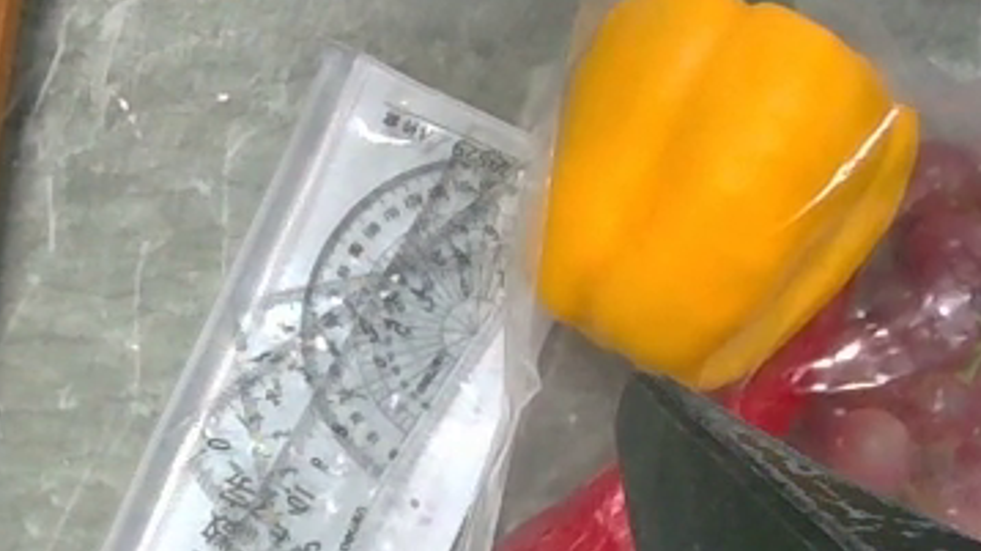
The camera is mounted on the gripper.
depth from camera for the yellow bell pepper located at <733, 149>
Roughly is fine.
Around 24 centimeters
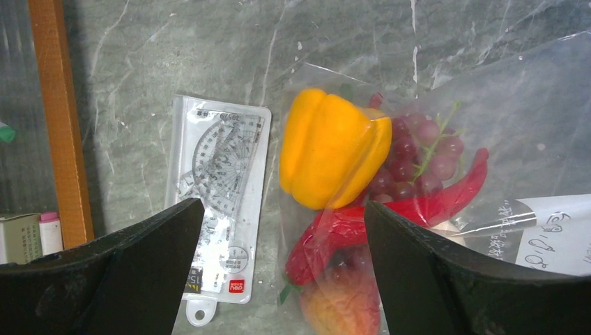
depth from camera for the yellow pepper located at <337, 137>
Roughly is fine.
Around 19 centimeters
